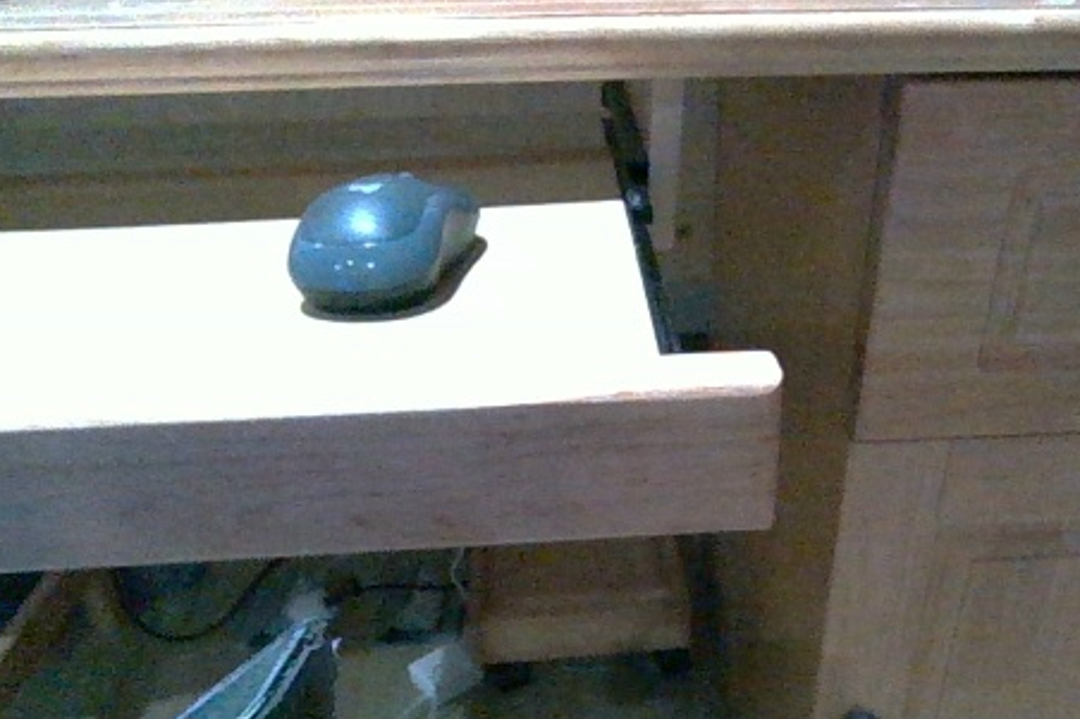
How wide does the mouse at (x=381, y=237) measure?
6.9 cm.
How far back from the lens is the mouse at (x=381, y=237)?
32.9 cm.
